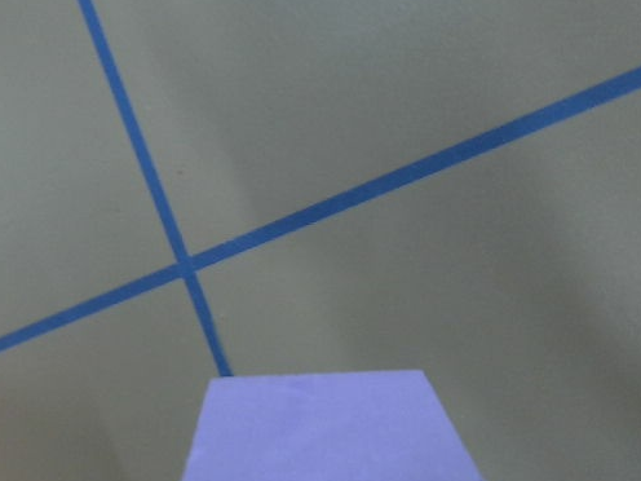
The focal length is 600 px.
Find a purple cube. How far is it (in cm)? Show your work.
Pixel: (328, 436)
Edges: (195, 435), (456, 435)
Apparent size = 456 - 195 = 261 px
True size: about 5.0 cm
Depth = focal length * true size / apparent size = 600 * 5.0 / 261 = 11.5 cm
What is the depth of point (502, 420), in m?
0.324
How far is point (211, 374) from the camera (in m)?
0.382
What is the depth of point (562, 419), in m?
0.314
